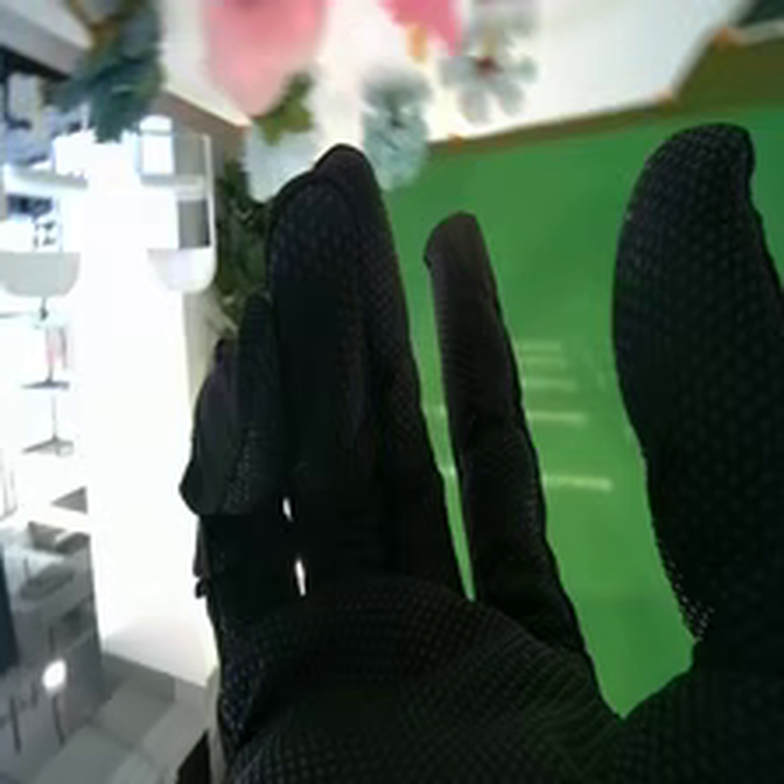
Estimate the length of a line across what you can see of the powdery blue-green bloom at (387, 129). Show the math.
Actual size ~ 3.8 cm
Opposite edges: (365, 129), (425, 129)
Apparent size = 425 - 365 = 60 px
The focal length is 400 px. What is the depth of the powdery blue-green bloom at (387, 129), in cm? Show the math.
Depth = focal length * actual size / apparent size = 400 * 3.8 / 60 = 25.3 cm
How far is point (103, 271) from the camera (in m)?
2.563
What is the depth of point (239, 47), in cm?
13.1
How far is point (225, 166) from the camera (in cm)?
254.7
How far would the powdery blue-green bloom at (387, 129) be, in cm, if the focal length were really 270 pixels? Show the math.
Depth = focal length * actual size / apparent size = 270 * 3.8 / 60 = 17.1 cm
